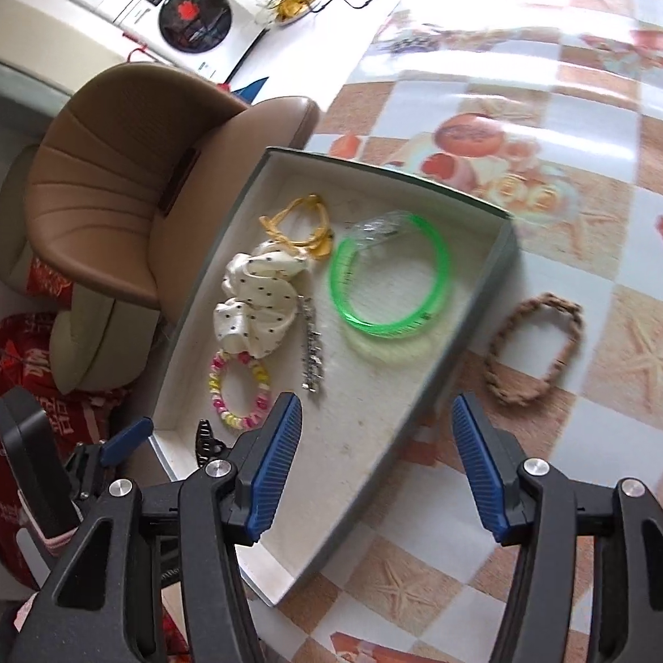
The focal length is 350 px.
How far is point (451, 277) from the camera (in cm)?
19.8
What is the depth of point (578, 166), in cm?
17.4
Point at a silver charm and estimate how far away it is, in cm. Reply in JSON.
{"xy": [314, 372], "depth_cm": 22.5}
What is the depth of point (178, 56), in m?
1.36
